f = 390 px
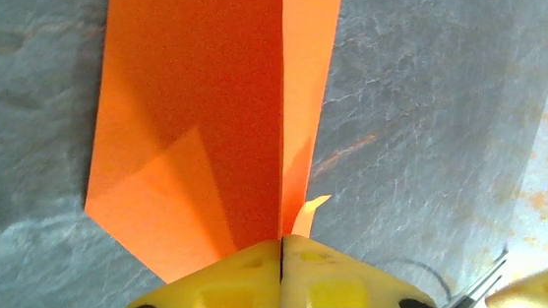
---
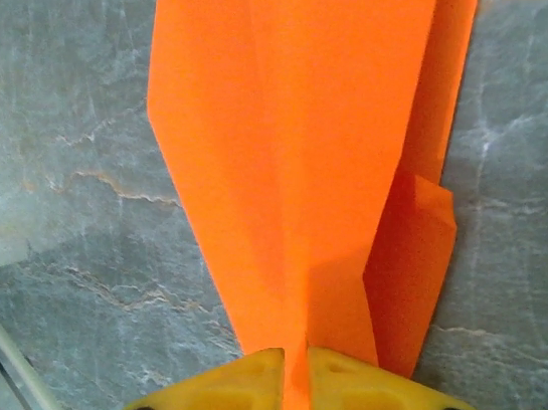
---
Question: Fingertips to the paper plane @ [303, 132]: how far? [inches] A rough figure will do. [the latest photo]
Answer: 2

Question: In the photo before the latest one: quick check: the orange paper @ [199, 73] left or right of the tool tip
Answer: left

